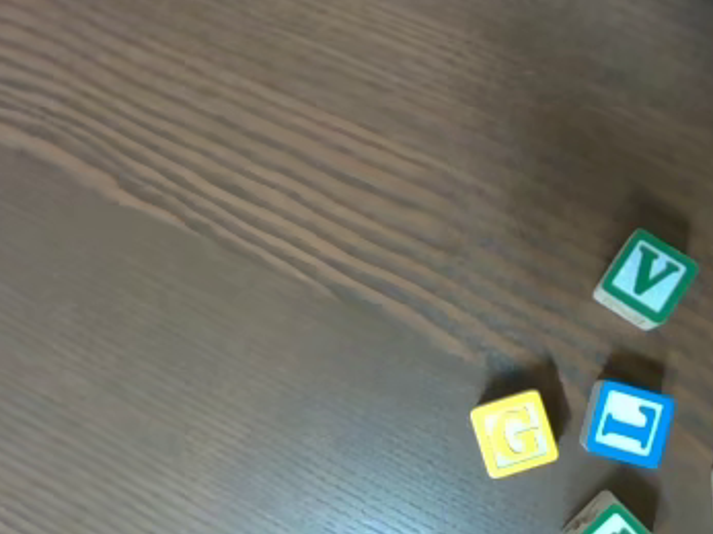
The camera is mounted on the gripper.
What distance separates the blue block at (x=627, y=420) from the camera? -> 0.271 metres
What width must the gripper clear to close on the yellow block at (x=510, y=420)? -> 0.030 metres
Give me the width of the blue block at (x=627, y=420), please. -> 0.032 metres
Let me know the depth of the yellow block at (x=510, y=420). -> 0.276 metres
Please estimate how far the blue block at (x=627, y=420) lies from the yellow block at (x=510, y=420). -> 0.047 metres
